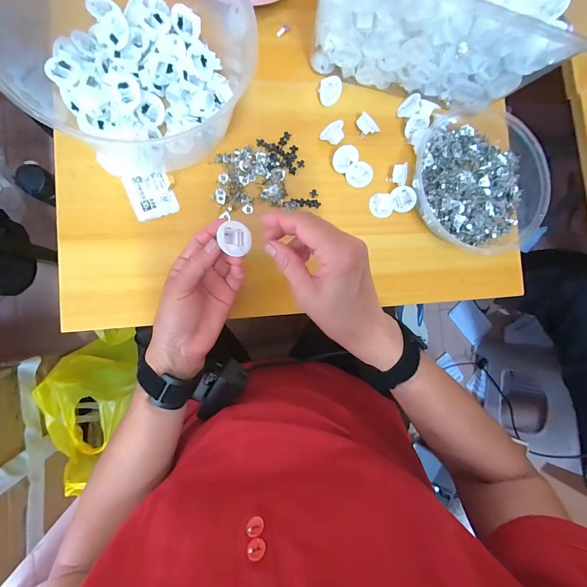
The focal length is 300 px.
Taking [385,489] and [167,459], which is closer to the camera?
[385,489]

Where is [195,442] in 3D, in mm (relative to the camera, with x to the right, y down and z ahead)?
(-99, 149, 301)

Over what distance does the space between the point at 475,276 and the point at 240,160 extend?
1.152 ft

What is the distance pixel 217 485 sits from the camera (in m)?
0.256

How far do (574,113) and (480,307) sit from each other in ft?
2.101

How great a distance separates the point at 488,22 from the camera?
286 mm

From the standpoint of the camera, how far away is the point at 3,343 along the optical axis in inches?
30.18

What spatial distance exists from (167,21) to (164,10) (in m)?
0.018

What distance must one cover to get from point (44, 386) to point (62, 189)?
43.6cm

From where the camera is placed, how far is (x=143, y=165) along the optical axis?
339 mm

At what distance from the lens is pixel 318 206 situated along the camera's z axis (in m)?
0.378

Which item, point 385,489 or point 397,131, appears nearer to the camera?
point 385,489

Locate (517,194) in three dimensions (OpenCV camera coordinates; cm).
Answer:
(30.7, -13.7, 41.1)

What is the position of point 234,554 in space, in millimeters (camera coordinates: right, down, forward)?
(-40, 177, 206)

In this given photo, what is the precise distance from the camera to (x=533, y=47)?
30.5cm

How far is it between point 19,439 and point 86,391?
125 mm

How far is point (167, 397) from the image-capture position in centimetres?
28.1

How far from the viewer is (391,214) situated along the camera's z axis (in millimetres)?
396

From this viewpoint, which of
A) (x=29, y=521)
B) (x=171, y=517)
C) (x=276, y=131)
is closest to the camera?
(x=171, y=517)

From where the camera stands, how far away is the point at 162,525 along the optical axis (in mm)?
236

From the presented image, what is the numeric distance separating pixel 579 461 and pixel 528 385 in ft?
0.890

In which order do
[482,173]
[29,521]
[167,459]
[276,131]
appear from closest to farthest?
[167,459] → [276,131] → [482,173] → [29,521]

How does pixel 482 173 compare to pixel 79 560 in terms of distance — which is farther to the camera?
pixel 482 173
